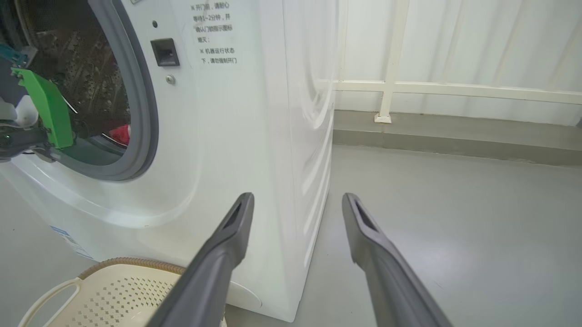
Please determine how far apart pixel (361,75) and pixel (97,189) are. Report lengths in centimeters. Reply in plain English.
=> The segment joining pixel (361,75) and pixel (97,189) has a length of 90.1 cm.
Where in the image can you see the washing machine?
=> (254,136)
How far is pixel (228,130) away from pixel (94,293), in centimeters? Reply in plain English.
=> As the crow flies, pixel (228,130) to pixel (94,293) is 43.3 cm.
